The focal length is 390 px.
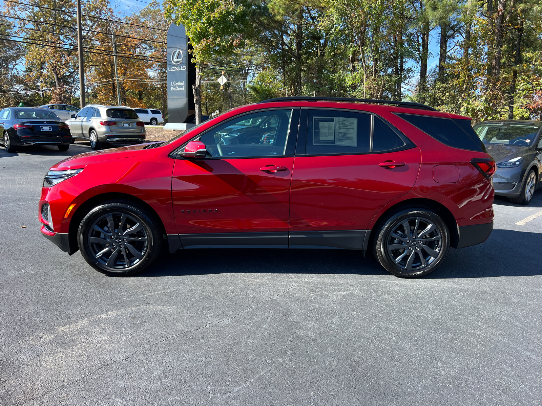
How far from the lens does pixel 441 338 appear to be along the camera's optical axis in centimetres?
297

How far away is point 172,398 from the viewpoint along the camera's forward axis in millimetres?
2291

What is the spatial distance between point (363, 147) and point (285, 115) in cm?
85

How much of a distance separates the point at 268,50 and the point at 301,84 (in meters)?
3.20

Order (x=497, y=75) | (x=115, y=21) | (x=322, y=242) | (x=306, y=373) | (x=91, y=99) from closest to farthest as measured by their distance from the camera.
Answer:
1. (x=306, y=373)
2. (x=322, y=242)
3. (x=497, y=75)
4. (x=115, y=21)
5. (x=91, y=99)

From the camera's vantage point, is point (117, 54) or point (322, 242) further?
point (117, 54)

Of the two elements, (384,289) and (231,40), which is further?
(231,40)

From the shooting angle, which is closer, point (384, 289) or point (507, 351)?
point (507, 351)

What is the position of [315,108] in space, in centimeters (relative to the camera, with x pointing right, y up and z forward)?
(45, 96, 395)

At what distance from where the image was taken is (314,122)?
3.93 meters

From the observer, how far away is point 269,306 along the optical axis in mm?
3391

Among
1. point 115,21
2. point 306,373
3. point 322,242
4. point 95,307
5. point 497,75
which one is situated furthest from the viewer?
point 115,21

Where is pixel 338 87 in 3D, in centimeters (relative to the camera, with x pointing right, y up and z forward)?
(426, 729, 2448)

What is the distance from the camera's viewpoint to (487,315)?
3.35 meters

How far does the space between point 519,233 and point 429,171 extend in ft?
9.69

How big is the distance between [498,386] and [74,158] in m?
4.12

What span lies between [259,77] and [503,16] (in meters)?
20.9

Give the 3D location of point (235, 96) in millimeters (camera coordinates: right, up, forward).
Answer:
(-5234, 15954, 57969)

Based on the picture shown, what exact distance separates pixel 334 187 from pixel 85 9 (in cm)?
4696

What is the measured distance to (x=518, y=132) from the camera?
28.8 feet

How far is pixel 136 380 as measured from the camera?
243cm

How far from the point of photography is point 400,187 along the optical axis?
3.86 meters

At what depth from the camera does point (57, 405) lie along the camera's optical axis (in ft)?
7.27
